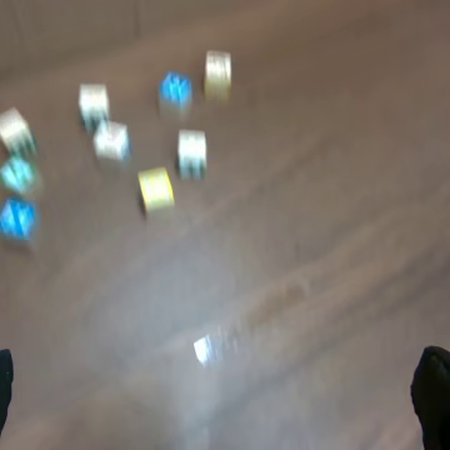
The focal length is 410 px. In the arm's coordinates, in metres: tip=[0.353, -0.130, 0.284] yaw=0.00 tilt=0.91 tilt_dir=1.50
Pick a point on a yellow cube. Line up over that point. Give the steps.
Yellow cube: pixel (154, 180)
Spot straight below the gripper: (166, 407)
Error right in the picture ≈ -0.021 m
Error up in the picture ≈ 0.214 m
Picture right, in the arm's axes = (cos(yaw), sin(yaw)) = (cos(0.00), sin(0.00)) = (1.000, 0.000)
Picture up, in the arm's axes = (-sin(yaw), cos(yaw)) = (0.000, 1.000)
Move = error right × picture right + error up × picture up = -0.021 × (1.000, 0.000) + 0.214 × (0.000, 1.000) = (-0.021, 0.214) m
New position = tip + move = (0.353, -0.130) + (-0.021, 0.214) = (0.332, 0.084) m
Length of the move = √((-0.021)² + 0.214²) = 0.215 m
Lined up before moving (within 0.02 m)? 0.215 ≥ 0.02, so no
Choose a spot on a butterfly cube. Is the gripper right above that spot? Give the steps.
Butterfly cube: pixel (93, 98)
Spot straight below the gripper: (166, 407)
Error right in the picture ≈ -0.096 m
Error up in the picture ≈ 0.320 m
Picture right, in the arm's axes = (cos(yaw), sin(yaw)) = (cos(0.00), sin(0.00)) = (1.000, 0.000)
Picture up, in the arm's axes = (-sin(yaw), cos(yaw)) = (0.000, 1.000)
Move = error right × picture right + error up × picture up = -0.096 × (1.000, 0.000) + 0.320 × (0.000, 1.000) = (-0.096, 0.320) m
New position = tip + move = (0.353, -0.130) + (-0.096, 0.320) = (0.257, 0.190) m
Length of the move = √((-0.096)² + 0.320²) = 0.334 m
Lined up (within 0.02 m)? 0.334 ≥ 0.02, so no
